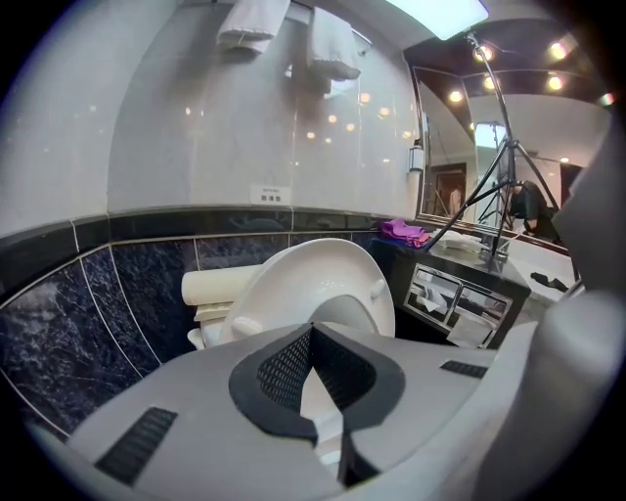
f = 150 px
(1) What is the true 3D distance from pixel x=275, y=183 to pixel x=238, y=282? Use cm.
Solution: 24.3 centimeters
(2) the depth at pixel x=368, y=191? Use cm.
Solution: 48.7 centimeters
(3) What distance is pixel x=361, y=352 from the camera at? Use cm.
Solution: 6.5 centimeters
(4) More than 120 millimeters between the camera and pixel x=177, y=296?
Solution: yes
